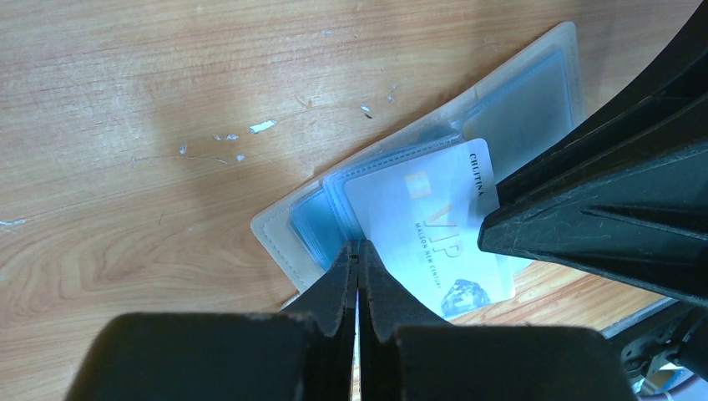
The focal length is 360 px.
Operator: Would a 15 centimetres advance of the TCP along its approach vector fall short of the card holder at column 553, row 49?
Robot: No
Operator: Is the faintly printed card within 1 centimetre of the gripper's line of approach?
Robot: No
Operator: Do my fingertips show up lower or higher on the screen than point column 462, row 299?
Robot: Higher
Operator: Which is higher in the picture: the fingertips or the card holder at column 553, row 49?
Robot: The card holder at column 553, row 49
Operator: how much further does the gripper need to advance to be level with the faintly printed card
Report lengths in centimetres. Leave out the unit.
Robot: 0.7
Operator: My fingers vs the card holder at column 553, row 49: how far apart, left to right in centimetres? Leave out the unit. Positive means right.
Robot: 8.6
